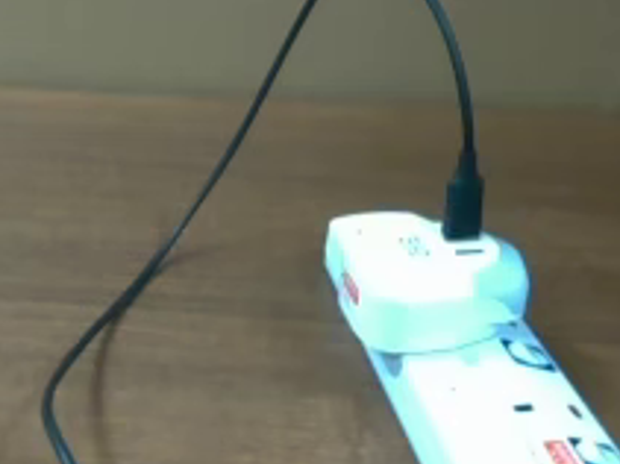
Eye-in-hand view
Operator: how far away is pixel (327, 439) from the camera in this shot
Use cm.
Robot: 37.4 centimeters.
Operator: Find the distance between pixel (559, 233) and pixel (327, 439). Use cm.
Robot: 21.1 centimeters.
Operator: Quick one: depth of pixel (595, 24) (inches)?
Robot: 25.4 inches.
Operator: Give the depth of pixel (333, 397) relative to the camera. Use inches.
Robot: 15.5 inches.
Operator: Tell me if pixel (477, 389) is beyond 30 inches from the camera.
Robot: No.
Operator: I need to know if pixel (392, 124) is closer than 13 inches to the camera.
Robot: No.
